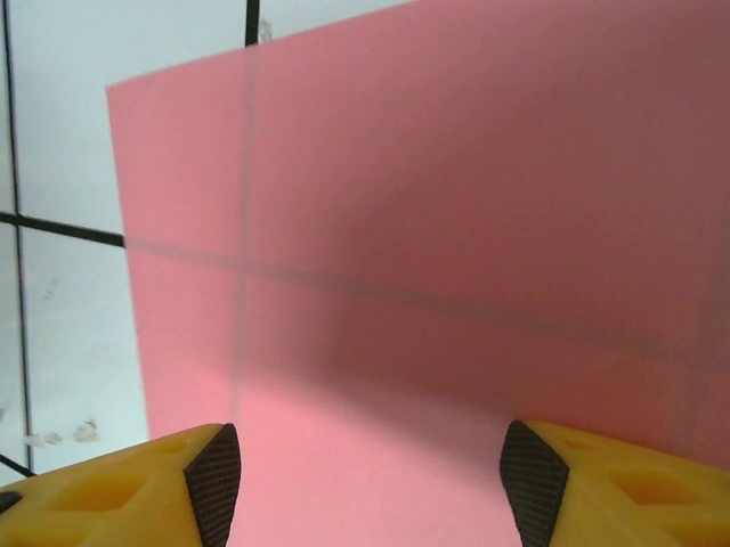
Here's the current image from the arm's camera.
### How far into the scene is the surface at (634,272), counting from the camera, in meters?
0.080m

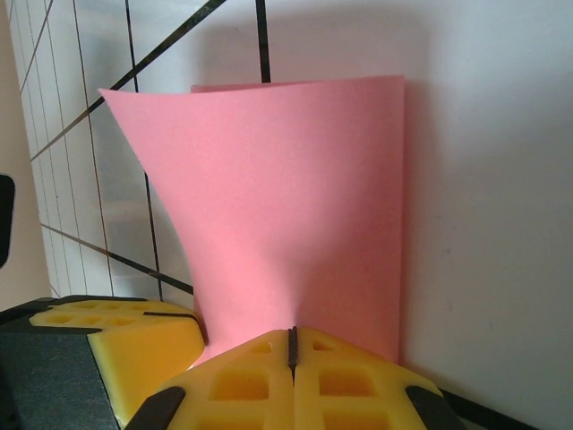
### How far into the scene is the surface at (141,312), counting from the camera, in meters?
0.148m

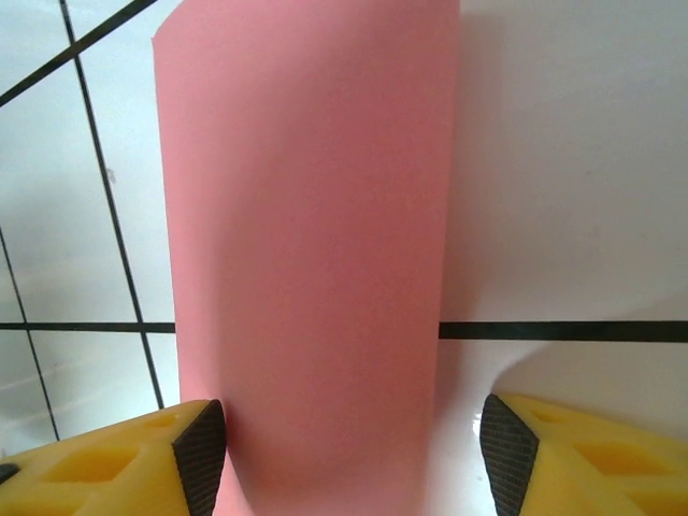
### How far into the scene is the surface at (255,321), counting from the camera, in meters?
0.094m

